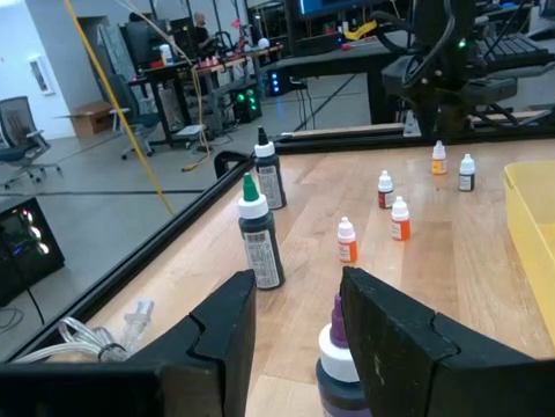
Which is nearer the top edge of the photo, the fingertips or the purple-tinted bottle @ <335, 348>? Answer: the fingertips
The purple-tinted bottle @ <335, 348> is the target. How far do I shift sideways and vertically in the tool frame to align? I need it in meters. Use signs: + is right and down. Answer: (+0.03, +0.09)
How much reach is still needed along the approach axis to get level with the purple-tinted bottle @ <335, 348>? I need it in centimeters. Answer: 8
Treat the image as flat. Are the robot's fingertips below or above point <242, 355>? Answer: above
